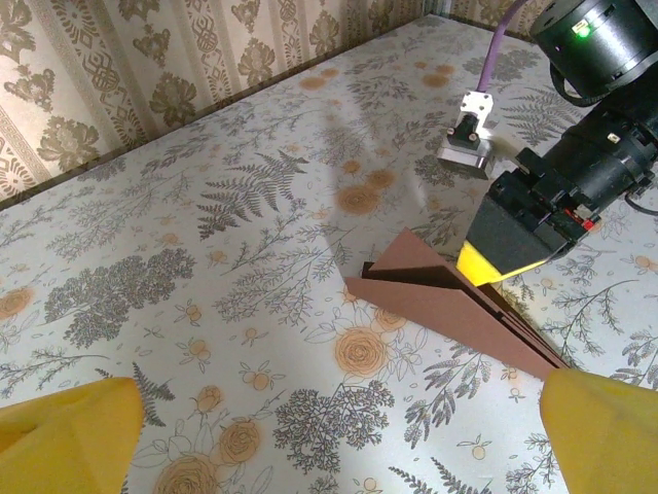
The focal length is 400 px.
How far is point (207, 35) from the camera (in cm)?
52.8
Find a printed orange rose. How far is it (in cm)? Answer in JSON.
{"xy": [360, 347], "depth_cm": 31.1}
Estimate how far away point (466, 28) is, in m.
0.714
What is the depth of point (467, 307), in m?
0.273
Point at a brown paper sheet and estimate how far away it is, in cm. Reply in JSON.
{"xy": [412, 282], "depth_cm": 30.2}
